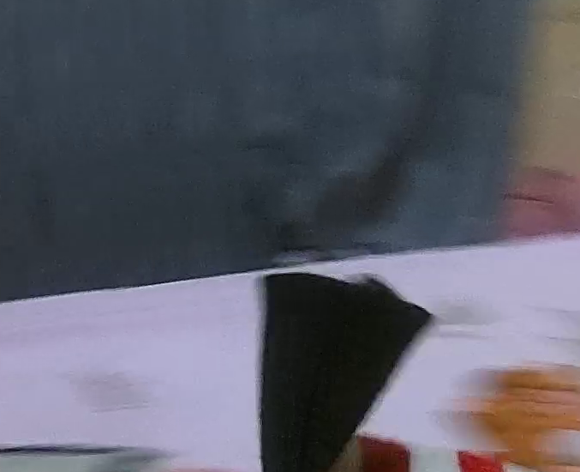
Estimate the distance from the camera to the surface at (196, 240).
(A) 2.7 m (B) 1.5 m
B
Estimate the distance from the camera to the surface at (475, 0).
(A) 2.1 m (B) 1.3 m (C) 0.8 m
B
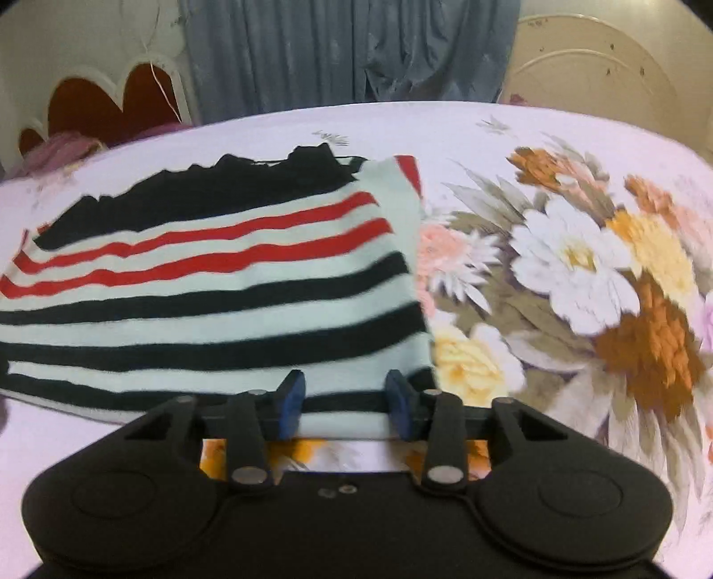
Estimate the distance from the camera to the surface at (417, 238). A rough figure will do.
0.2 m
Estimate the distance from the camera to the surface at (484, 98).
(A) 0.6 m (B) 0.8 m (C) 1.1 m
C
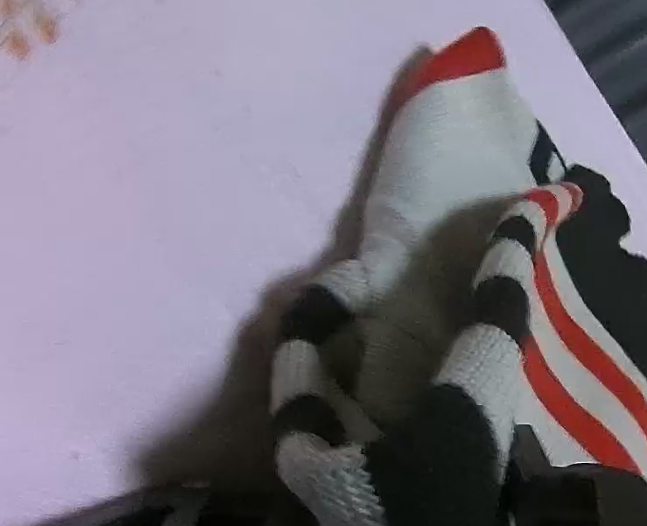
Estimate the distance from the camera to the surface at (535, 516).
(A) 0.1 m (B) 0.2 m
A
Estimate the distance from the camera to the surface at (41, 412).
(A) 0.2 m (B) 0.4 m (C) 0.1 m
C
